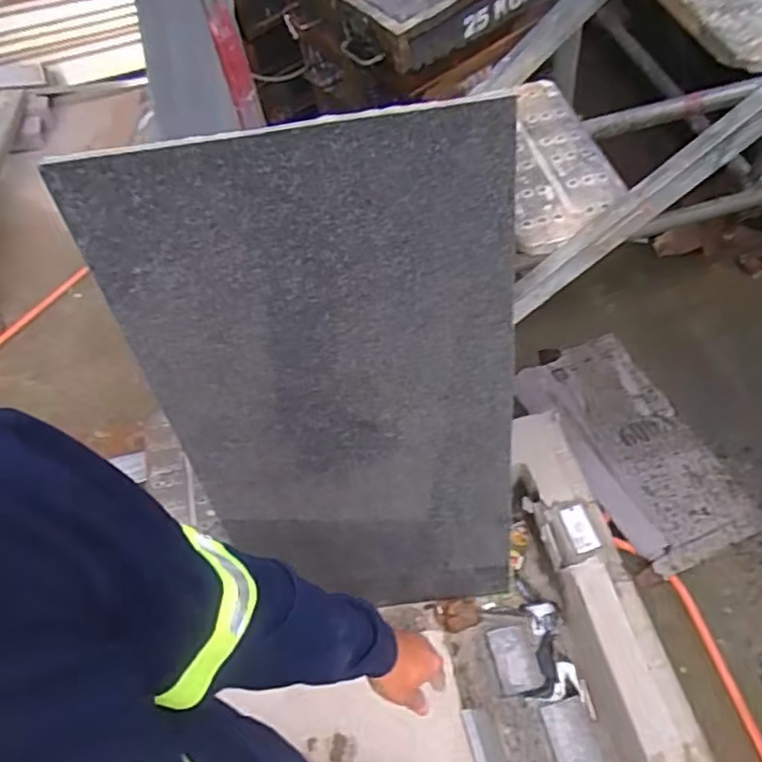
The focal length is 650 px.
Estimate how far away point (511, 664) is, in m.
1.482
